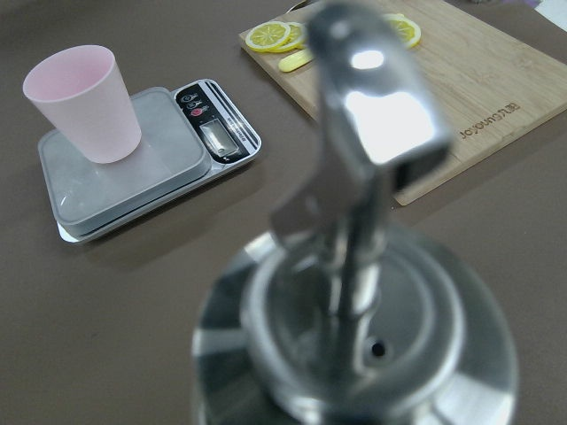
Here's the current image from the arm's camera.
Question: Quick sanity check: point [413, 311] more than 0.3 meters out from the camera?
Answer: no

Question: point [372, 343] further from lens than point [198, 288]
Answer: no

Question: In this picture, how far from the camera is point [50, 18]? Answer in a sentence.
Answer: Point [50, 18] sits 0.669 meters from the camera.

